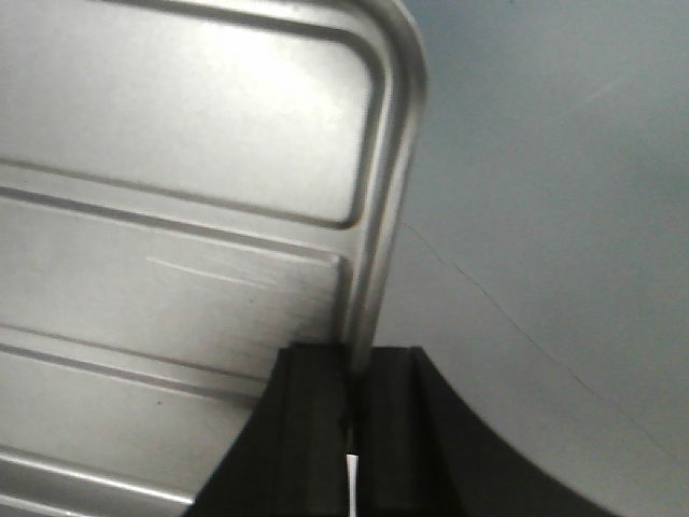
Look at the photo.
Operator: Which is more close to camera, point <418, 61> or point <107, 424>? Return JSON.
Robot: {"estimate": "point <418, 61>"}
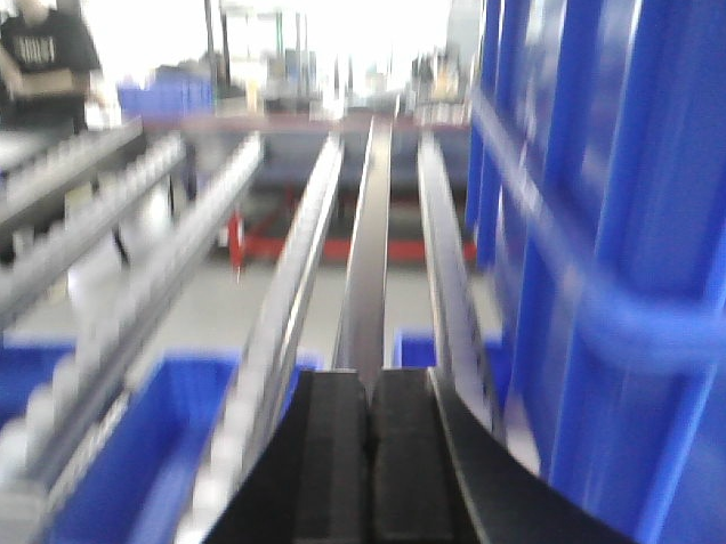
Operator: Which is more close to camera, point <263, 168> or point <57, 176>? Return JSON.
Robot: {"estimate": "point <57, 176>"}
